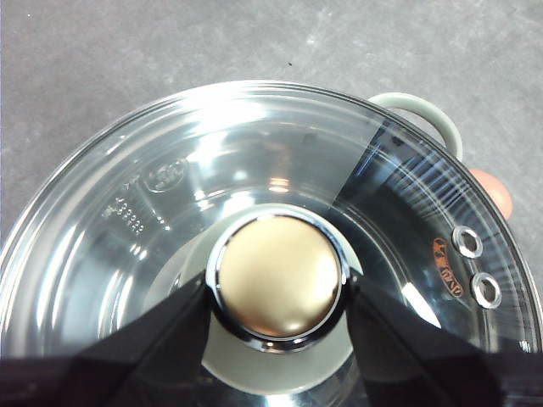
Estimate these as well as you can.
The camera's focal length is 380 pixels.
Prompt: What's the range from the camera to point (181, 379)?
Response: 9.7 centimeters

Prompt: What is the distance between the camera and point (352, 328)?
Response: 11.4 centimeters

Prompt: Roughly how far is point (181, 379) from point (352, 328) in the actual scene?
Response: 5.0 centimeters

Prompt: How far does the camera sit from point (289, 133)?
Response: 22.4 centimeters

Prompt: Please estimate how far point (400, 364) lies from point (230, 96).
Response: 16.7 centimeters

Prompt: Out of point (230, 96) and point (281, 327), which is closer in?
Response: point (281, 327)

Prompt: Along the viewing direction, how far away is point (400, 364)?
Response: 8.3 centimeters

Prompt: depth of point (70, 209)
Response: 18.7 centimeters

